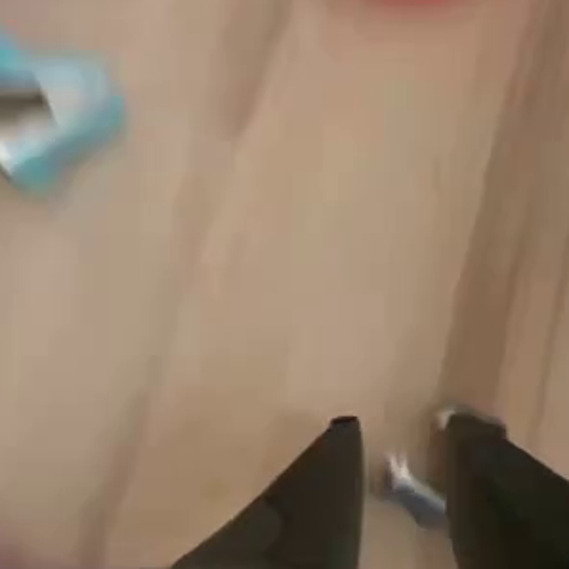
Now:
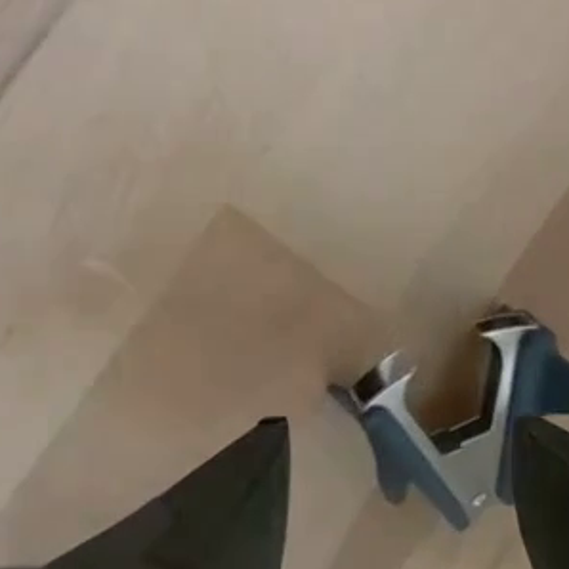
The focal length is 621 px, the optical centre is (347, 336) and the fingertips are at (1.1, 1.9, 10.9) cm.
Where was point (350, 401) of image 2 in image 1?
[381, 492]
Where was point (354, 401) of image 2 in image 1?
[383, 490]
